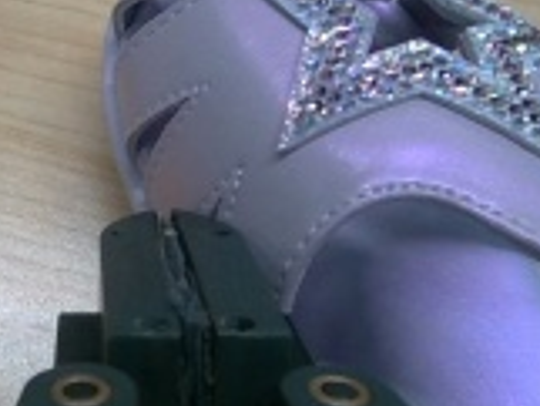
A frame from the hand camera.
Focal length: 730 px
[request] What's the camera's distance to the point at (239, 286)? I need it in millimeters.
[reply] Approx. 81mm.
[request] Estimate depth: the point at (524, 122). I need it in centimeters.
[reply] Approx. 9.6cm.
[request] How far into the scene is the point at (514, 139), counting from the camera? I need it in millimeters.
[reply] Approx. 95mm.
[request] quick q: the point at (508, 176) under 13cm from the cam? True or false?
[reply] True.
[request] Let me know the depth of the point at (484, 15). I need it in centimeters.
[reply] Approx. 10.8cm.
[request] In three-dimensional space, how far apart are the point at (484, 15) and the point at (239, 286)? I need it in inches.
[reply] Approx. 2.1in.
